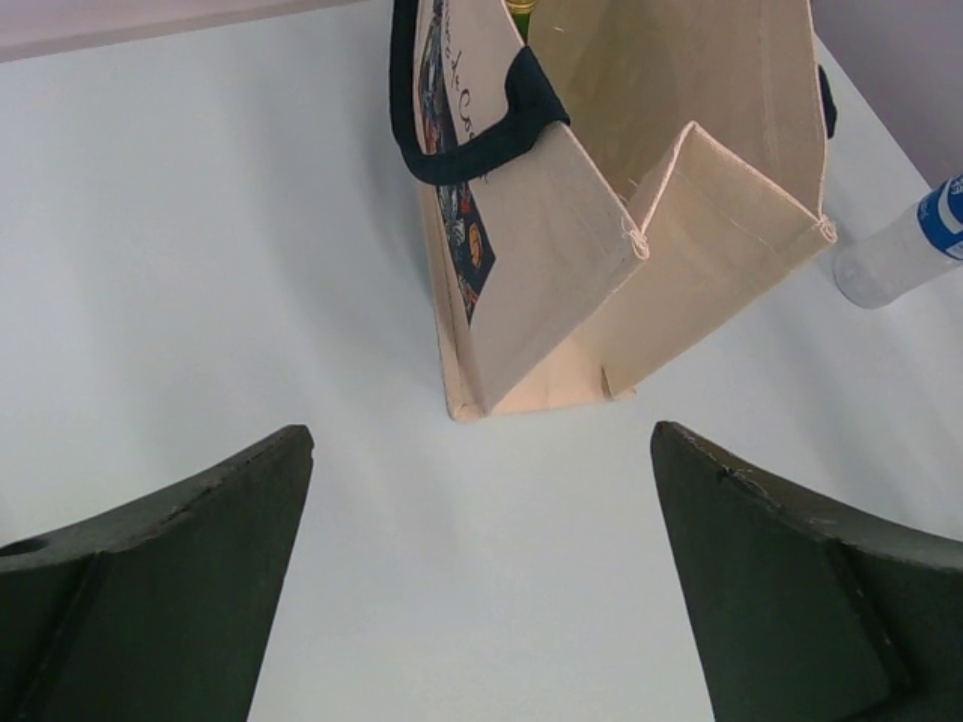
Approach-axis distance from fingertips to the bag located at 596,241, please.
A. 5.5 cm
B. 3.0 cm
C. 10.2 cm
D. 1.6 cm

C

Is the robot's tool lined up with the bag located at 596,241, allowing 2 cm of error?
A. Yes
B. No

B

